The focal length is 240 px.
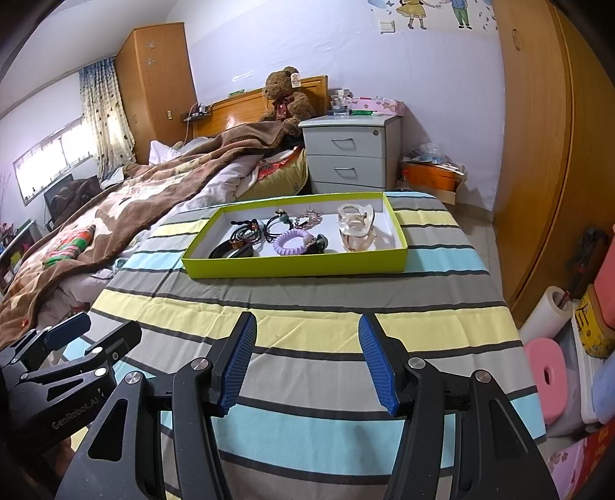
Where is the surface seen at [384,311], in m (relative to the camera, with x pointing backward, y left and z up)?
(-0.215, -0.075, -0.051)

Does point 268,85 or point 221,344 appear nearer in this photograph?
point 221,344

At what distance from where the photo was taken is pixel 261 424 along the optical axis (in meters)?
0.145

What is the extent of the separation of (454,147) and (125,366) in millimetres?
1529

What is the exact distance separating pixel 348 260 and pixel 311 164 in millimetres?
949

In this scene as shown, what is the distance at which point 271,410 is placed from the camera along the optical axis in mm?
154

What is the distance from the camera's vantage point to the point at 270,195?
980mm

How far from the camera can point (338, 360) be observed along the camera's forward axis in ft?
0.601

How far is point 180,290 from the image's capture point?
27.7 centimetres

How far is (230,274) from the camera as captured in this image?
10.89 inches

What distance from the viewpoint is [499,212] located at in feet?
3.023

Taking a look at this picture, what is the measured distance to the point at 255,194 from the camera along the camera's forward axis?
3.007ft

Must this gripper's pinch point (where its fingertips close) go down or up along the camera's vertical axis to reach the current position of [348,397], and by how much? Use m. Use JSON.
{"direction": "down", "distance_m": 0.069}

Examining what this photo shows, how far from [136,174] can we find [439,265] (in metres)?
2.116

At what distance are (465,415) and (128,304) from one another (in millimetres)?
377

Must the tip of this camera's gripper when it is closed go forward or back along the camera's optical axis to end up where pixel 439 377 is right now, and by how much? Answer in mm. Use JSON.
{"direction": "back", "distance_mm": 65}

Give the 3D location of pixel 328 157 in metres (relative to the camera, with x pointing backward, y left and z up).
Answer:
(-1.010, -0.105, 0.464)

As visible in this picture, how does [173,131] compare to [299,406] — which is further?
[173,131]

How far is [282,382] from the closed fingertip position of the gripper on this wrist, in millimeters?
81

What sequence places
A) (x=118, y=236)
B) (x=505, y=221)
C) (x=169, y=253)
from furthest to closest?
1. (x=505, y=221)
2. (x=118, y=236)
3. (x=169, y=253)

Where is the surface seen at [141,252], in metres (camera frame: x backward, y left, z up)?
(-0.377, 0.317, 0.012)

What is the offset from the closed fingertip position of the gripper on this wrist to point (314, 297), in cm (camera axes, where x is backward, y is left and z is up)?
(-11.4, -0.8, -0.3)

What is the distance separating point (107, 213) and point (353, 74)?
154.4 cm

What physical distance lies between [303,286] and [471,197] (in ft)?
4.536

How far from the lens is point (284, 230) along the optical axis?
35.0cm

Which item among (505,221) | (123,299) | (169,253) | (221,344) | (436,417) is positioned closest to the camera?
(436,417)
